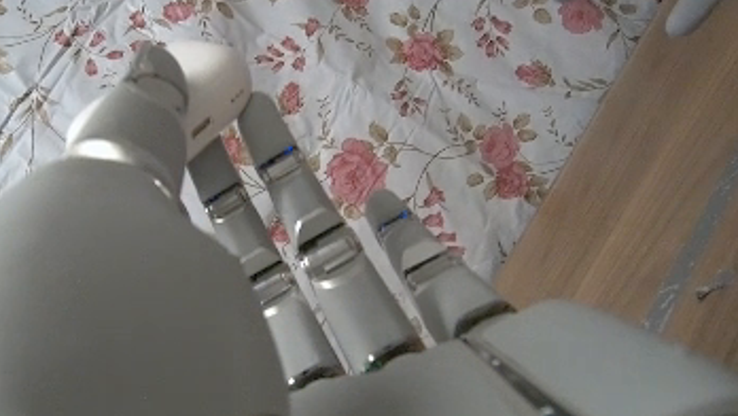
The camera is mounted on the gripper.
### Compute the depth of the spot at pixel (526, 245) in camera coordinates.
23.8 inches, roughly.

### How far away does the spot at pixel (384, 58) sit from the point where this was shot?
Maybe 27.6 inches.

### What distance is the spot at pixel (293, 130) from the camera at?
25.2 inches from the camera.

